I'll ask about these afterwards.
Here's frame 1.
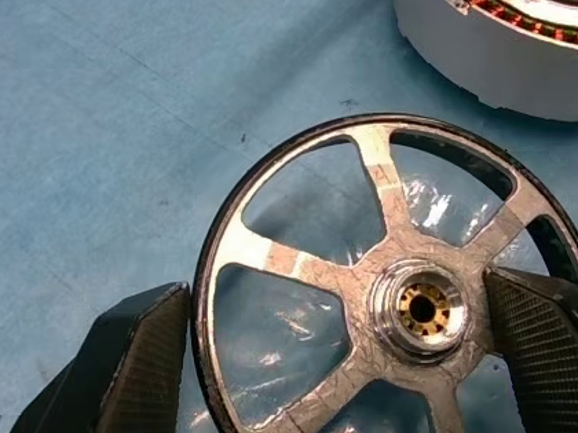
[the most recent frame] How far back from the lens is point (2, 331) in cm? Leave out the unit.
12.3
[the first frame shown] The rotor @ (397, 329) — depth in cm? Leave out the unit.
9.6
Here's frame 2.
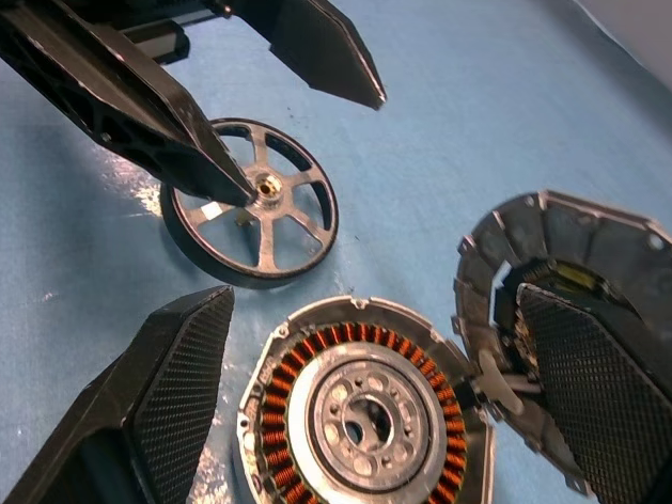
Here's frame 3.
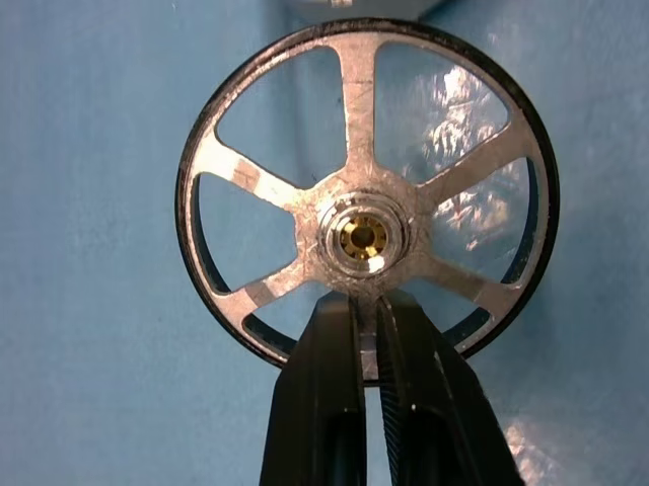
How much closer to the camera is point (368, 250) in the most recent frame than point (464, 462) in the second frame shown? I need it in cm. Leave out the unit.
6.5
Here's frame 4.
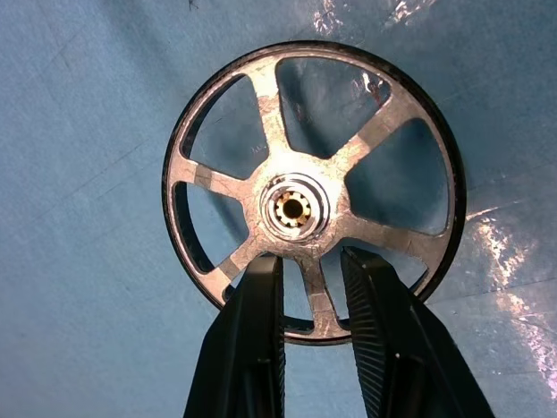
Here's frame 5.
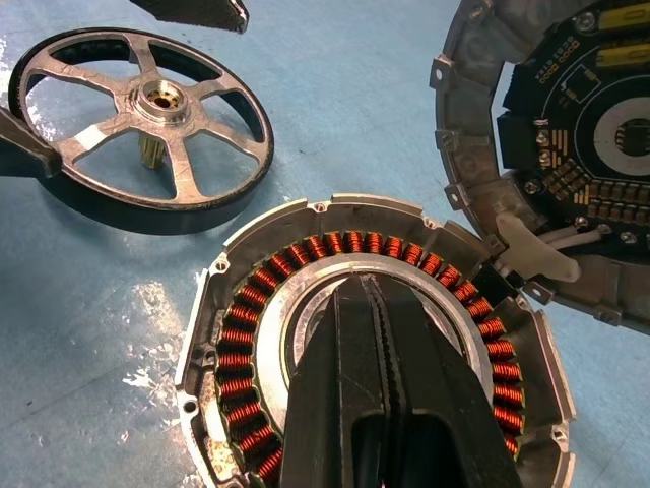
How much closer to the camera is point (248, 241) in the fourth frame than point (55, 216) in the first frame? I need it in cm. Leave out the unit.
3.1
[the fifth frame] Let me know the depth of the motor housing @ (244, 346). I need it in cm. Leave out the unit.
10.0
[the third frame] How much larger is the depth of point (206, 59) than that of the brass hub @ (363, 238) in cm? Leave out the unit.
10.2
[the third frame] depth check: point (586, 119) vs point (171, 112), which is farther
point (171, 112)
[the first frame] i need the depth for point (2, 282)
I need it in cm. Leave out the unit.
12.9
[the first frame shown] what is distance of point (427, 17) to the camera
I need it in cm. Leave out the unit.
14.6
